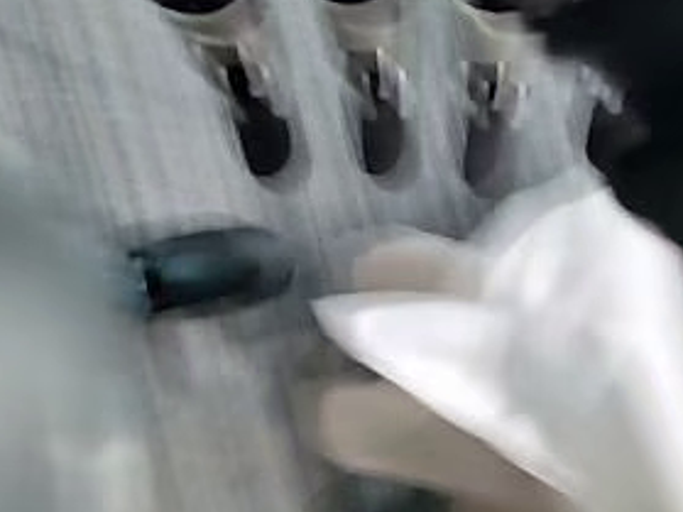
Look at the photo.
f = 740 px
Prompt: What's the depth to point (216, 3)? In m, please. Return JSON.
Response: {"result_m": 0.123}

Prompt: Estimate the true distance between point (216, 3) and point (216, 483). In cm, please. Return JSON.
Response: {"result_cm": 52.2}

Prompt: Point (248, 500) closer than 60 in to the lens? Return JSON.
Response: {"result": true}

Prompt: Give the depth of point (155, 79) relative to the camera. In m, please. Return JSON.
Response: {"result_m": 0.616}

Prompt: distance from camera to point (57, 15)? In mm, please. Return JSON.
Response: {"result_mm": 613}

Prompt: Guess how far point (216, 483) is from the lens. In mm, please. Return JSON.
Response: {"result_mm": 592}

